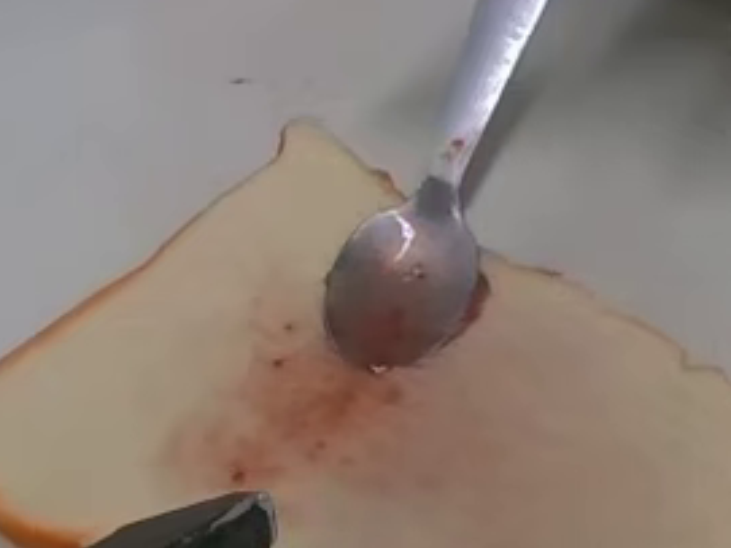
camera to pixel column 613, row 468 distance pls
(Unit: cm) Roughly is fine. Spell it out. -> Twenty-one centimetres.
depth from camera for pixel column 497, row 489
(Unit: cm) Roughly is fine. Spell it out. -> Twenty centimetres.
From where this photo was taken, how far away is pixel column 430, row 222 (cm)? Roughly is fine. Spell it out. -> Twenty-three centimetres.
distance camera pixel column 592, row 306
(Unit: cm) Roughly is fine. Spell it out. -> Twenty-four centimetres.
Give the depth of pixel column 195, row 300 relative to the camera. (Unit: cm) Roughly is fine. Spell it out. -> Twenty-four centimetres.
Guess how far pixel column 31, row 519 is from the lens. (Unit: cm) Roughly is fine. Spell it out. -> Twenty centimetres.
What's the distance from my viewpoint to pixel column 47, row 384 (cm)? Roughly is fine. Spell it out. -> Twenty-two centimetres.
